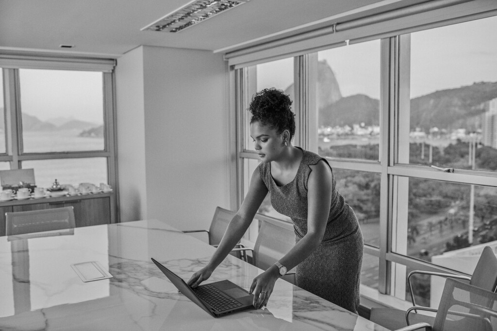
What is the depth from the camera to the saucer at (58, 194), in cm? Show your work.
Opposite edges: (48, 194), (68, 193)
Real span across the line of sight ≈ 21.0 cm
Apparent span = √((68 − 48)² + (194 − 193)²) = 20 px
Focal length ≈ 450 px
Depth = focal length × real span / apparent span = 450 × 21.0 / 20 = 472.5 cm
